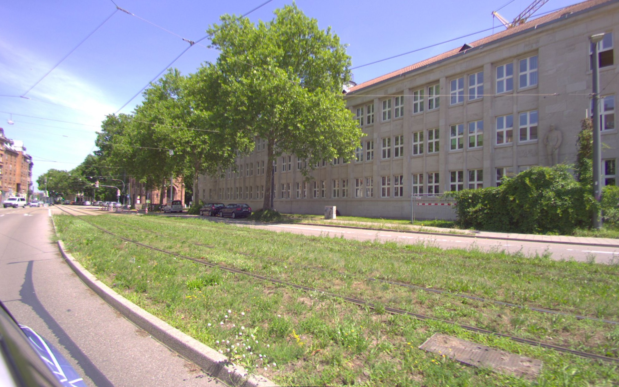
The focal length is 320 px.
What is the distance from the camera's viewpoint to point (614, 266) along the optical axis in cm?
725

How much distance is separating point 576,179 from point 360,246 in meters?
12.5

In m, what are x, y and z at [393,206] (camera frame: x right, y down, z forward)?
(7.83, 1.22, 28.39)

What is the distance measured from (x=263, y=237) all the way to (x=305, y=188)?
2693cm

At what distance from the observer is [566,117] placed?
19.1 metres

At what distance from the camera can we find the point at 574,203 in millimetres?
14755

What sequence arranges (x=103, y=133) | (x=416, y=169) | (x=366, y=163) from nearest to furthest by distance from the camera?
(x=416, y=169)
(x=366, y=163)
(x=103, y=133)

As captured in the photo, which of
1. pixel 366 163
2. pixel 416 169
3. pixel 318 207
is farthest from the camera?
pixel 318 207

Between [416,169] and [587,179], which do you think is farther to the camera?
[416,169]

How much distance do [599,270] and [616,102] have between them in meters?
19.2

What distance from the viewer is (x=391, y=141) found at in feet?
95.7

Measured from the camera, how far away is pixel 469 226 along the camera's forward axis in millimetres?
18080

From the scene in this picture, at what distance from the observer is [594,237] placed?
45.0 ft

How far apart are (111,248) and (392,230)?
13.1 metres

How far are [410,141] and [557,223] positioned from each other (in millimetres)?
14024

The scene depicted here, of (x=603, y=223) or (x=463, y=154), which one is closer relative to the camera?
(x=603, y=223)

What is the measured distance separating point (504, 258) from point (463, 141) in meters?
17.8

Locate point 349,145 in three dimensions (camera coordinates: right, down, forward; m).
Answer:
(3.48, -3.48, 24.85)

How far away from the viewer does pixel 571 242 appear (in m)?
12.5

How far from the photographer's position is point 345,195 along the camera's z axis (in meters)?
33.7

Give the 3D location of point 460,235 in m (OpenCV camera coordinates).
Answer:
(7.25, 1.93, 14.95)

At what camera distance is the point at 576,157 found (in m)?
18.7

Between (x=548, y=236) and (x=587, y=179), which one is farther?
(x=587, y=179)
